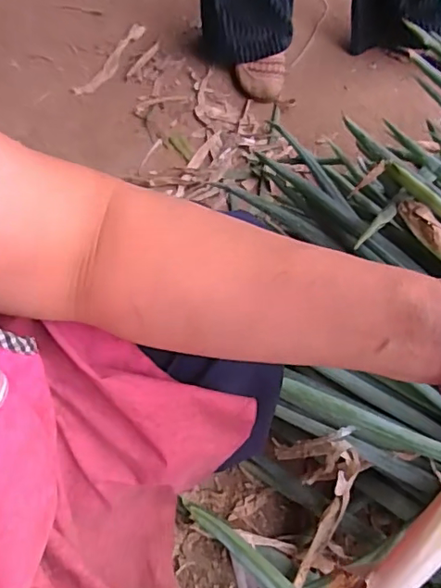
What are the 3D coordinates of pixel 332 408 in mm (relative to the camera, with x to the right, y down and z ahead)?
(115, 118, 543)

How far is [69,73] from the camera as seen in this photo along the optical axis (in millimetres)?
1045

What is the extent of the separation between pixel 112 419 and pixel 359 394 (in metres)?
0.31

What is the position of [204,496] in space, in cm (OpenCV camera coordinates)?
(-1.9, 25.9, 68.3)

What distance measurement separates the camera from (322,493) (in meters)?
0.61

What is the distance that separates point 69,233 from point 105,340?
96 millimetres

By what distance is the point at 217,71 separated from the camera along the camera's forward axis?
1.02 m

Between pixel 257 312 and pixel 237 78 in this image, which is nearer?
pixel 257 312

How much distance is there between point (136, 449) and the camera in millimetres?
358

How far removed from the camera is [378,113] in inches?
39.51

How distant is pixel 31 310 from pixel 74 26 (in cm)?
94.6

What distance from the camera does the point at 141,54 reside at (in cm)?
104.3

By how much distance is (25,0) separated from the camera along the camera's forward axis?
43.16 inches

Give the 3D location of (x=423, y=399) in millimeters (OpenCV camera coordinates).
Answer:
(212, 111, 549)

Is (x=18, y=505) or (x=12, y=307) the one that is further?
(x=12, y=307)

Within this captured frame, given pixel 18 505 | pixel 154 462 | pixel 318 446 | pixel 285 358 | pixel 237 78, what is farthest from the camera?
pixel 237 78

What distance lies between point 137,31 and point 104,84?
155mm

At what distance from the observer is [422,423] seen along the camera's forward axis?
0.56 metres

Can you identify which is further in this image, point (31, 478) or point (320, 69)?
point (320, 69)

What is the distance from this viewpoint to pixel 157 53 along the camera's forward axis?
3.427ft

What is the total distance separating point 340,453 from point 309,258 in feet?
1.10

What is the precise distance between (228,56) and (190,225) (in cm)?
80.8

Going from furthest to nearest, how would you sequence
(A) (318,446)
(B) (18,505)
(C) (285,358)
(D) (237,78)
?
(D) (237,78) → (A) (318,446) → (C) (285,358) → (B) (18,505)
